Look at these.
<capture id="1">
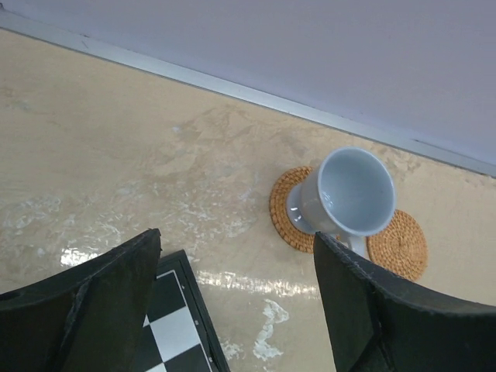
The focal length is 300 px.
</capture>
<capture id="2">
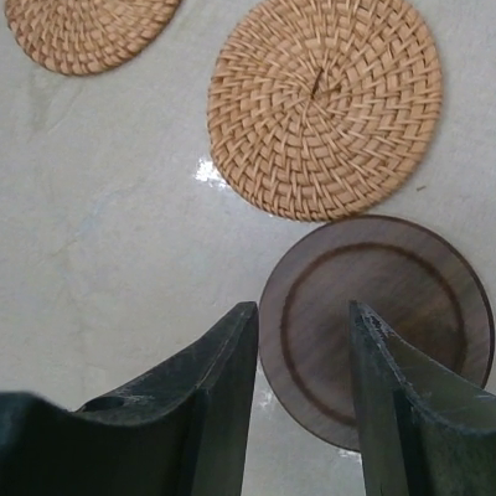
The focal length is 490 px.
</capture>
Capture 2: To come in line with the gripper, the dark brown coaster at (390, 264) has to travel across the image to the left.
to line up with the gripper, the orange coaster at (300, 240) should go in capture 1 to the left.
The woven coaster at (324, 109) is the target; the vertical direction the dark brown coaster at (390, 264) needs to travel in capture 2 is up.
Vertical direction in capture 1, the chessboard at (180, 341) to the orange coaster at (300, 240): up.
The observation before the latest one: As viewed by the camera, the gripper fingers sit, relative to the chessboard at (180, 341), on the right.
